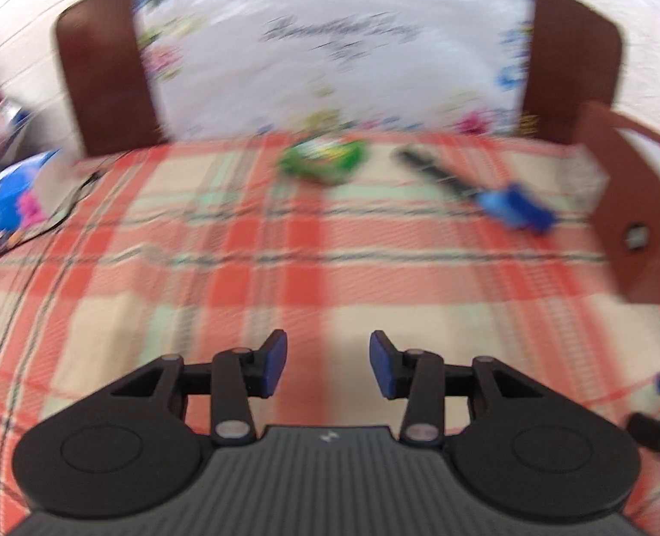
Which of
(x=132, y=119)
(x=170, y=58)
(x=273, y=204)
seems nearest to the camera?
(x=273, y=204)

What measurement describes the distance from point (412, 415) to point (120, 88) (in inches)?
17.89

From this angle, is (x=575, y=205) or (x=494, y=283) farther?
(x=575, y=205)

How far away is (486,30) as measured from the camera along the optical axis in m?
0.265

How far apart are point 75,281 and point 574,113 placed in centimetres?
61.7

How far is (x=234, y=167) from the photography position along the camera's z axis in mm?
295

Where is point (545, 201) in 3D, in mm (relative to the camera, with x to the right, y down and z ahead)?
(208, -63, 255)

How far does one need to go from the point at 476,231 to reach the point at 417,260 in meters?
0.060

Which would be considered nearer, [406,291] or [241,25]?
[406,291]

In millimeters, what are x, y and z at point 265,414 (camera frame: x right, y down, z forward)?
(-31, 72, 144)

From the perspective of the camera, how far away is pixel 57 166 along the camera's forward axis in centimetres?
26.8

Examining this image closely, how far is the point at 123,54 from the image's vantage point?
26.7 cm

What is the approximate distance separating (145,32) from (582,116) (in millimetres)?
494

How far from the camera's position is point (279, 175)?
0.277 meters

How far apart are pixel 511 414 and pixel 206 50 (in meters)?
0.400

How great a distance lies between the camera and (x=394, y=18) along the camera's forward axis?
265 millimetres

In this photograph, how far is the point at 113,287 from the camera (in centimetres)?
19.3

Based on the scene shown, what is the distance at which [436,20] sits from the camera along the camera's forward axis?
26.3 cm

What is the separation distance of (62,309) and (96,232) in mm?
88

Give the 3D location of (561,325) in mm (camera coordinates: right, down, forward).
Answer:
(151, 38, 167)

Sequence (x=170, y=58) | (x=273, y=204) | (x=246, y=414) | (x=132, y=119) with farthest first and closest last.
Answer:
(x=132, y=119)
(x=170, y=58)
(x=273, y=204)
(x=246, y=414)

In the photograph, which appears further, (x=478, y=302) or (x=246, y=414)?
(x=478, y=302)

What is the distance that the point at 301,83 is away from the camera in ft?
1.059
